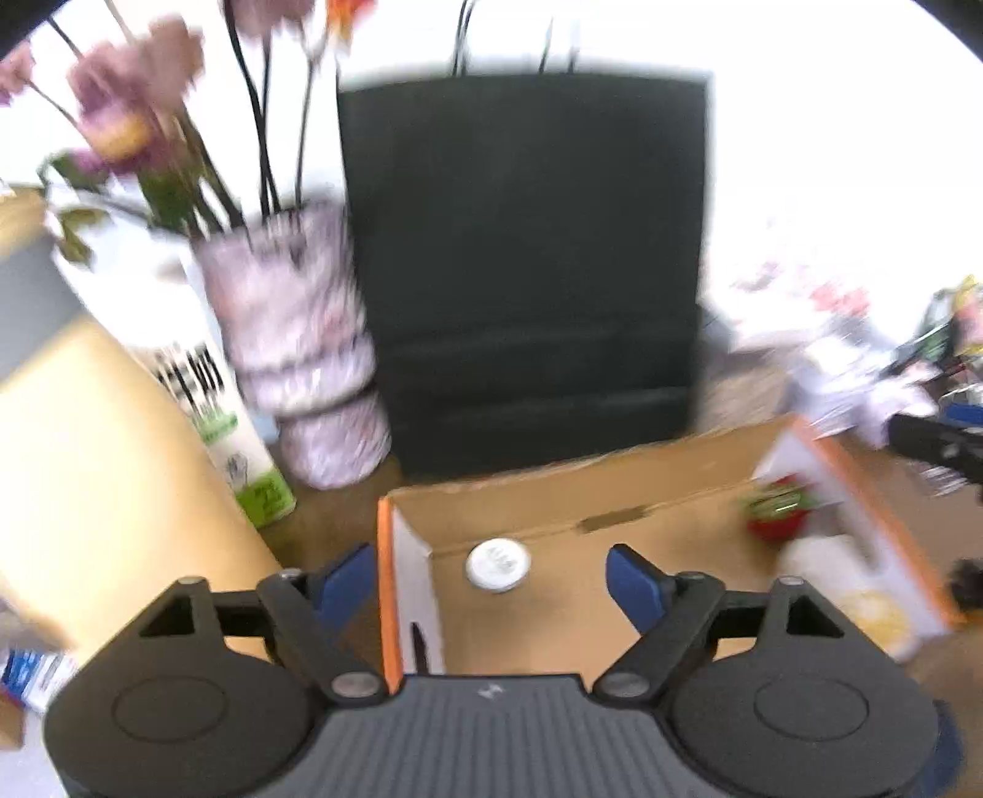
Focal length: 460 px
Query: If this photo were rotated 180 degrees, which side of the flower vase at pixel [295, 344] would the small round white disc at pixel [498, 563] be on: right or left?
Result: left
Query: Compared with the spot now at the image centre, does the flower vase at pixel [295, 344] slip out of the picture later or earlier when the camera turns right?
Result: earlier
